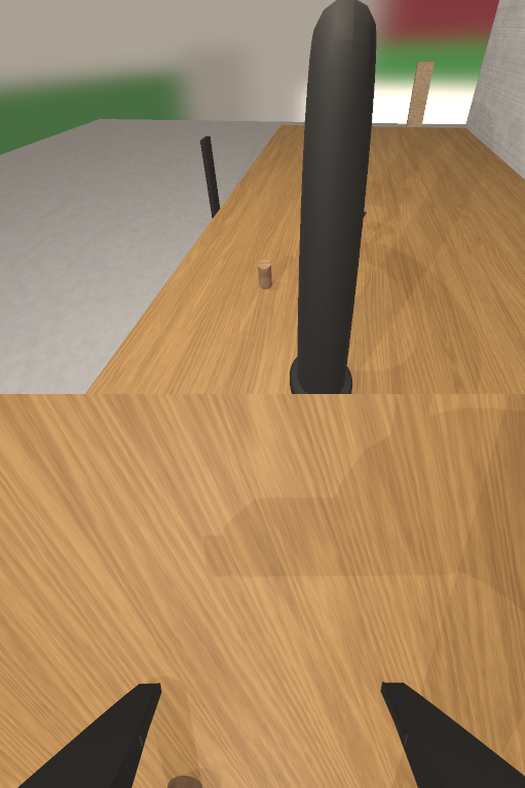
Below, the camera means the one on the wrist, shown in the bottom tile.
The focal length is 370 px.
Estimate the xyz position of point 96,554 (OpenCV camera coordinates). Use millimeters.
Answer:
(-92, -20, 205)

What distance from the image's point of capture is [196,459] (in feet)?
0.603

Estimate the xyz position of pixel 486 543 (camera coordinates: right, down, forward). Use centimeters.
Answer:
(12.3, -2.6, 20.5)

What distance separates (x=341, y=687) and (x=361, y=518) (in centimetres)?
11.4

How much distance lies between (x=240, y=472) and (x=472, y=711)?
0.223 m

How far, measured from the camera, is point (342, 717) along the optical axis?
261 mm

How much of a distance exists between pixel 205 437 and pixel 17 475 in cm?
9.7

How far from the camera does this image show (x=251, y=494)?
0.192 m

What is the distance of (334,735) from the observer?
0.268m

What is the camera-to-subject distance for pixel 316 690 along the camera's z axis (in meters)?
0.249

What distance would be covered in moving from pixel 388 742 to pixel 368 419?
0.217 m

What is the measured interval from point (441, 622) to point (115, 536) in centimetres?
19.5

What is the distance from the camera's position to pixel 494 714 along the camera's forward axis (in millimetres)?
261

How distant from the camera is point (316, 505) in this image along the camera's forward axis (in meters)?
0.195

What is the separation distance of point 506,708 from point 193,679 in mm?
215

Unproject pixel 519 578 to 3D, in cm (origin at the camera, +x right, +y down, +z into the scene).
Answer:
(14.7, -0.7, 21.5)

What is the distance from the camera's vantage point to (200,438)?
0.180 metres

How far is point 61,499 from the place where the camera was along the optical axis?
19.1 cm
